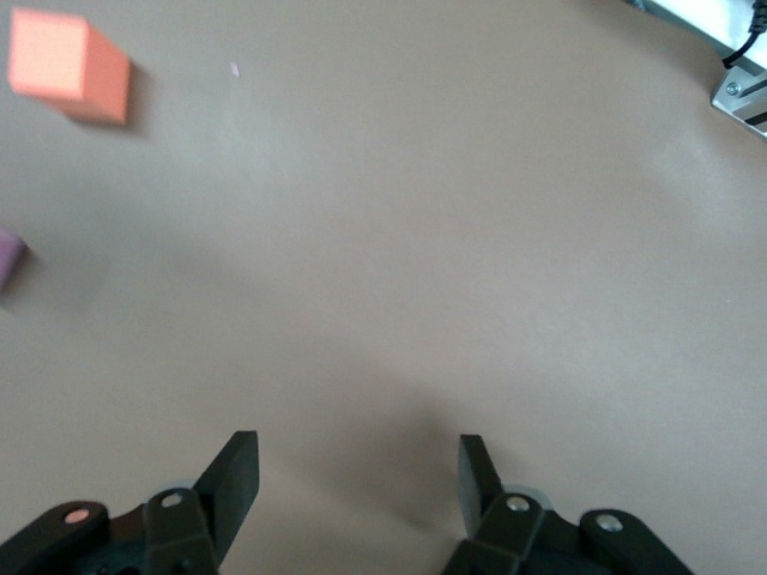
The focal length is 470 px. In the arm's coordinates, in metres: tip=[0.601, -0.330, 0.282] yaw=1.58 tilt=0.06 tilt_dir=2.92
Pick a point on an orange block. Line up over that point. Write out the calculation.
Orange block: at (65, 65)
Going straight down, the gripper lands at: (373, 348)
Error right in the picture ≈ -0.246 m
Error up in the picture ≈ 0.247 m
Picture right, in the arm's axes = (cos(yaw), sin(yaw)) = (cos(1.58), sin(1.58)) = (-0.009, 1.000)
Picture up, in the arm's axes = (-sin(yaw), cos(yaw)) = (-1.000, -0.009)
Move = error right · picture right + error up · picture up = -0.246 · (-0.009, 1.000) + 0.247 · (-1.000, -0.009) = (-0.245, -0.248) m
Target = tip + move = (0.601, -0.330) + (-0.245, -0.248) = (0.356, -0.578) m
Length of the move = √((-0.245)² + (-0.248)²) = 0.349 m
Lined up before the move (within 0.02 m)? 0.349 ≥ 0.02, so no
